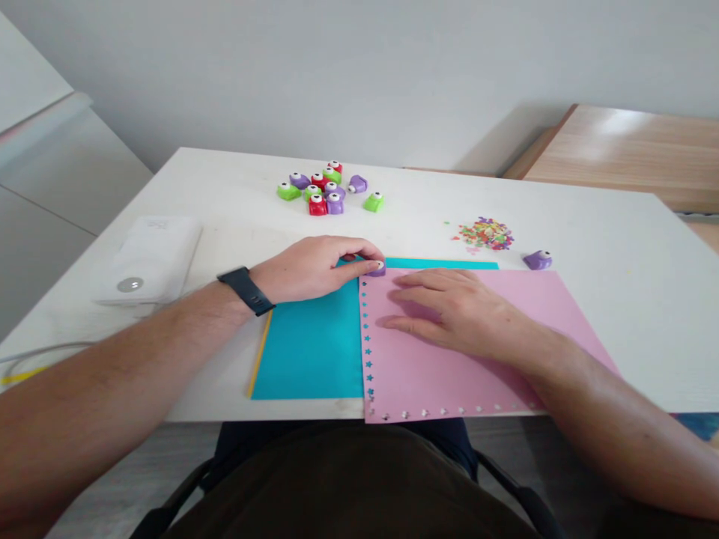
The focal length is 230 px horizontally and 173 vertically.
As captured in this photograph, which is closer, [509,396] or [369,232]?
[509,396]

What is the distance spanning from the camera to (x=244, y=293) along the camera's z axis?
7.48 inches

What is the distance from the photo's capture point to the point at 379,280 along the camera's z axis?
30.0 cm

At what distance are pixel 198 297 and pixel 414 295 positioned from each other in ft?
0.633

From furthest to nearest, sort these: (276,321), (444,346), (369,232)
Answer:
1. (369,232)
2. (276,321)
3. (444,346)

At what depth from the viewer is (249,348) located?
24.8 centimetres

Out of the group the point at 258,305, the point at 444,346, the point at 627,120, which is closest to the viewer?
the point at 258,305

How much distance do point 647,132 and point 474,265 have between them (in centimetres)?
101.8

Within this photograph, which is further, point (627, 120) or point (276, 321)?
point (627, 120)

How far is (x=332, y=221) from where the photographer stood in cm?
35.4

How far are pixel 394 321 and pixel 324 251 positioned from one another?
0.399ft

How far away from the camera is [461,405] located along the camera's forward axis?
0.764ft

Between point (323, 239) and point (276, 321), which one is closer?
point (323, 239)

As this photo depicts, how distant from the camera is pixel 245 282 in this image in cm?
19.5

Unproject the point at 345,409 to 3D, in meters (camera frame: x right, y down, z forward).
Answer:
(-0.013, 0.174, 0.224)

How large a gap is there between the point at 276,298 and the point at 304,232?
0.555ft

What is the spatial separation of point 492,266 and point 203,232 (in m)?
0.410

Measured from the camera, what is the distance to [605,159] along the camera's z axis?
756 mm

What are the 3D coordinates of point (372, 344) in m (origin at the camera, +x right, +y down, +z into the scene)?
(0.015, 0.108, 0.257)

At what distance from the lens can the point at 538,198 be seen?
1.449ft

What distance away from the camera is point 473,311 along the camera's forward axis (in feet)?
0.671

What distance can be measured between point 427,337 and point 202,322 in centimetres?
19.9

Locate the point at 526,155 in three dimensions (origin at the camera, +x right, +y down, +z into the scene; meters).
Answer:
(0.585, -0.531, 0.782)
